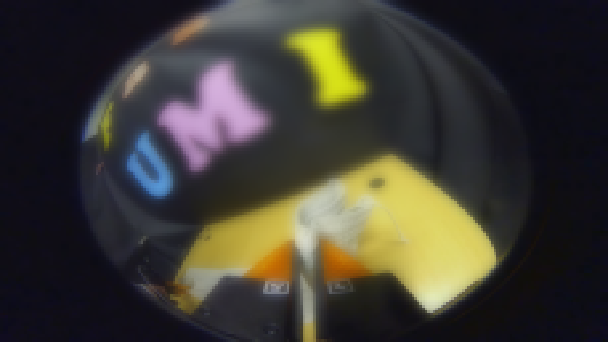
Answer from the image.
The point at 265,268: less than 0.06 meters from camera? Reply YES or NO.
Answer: NO.
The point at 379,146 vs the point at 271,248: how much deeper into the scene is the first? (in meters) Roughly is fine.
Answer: About 0.12 meters.
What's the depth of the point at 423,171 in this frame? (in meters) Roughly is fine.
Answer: About 0.51 meters.
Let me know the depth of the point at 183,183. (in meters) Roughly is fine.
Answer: About 0.48 meters.
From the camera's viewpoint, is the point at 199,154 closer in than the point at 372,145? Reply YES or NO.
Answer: YES.
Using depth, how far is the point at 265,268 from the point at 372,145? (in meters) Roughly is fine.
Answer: About 0.55 meters.
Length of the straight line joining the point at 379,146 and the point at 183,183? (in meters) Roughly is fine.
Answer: About 0.80 meters.
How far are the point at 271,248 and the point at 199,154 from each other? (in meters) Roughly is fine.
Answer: About 0.42 meters.
